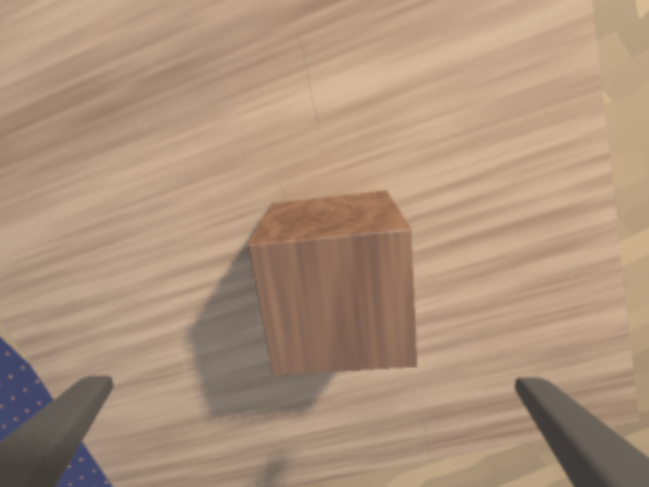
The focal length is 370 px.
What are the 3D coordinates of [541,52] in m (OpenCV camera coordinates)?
(0.074, -0.067, 0.127)

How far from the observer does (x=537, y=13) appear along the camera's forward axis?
0.403 ft

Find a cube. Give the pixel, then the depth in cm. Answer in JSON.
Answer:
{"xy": [336, 284], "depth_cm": 10.9}

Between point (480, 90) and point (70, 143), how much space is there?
6.26 inches

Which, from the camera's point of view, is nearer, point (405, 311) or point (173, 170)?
point (405, 311)

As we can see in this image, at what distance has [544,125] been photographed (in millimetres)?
137

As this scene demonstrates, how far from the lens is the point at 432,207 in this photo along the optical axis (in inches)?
5.85

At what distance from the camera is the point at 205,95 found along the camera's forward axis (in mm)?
133

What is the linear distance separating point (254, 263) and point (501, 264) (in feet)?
0.349

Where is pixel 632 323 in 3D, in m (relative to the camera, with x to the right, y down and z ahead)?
(0.130, 0.033, 0.167)

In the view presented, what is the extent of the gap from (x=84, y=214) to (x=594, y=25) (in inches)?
8.05

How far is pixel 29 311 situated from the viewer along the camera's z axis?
0.555 feet

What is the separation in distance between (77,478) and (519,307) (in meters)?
1.524

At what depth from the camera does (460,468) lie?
0.200 meters

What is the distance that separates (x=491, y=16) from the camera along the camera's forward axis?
0.123 metres

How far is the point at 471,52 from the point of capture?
0.418 feet
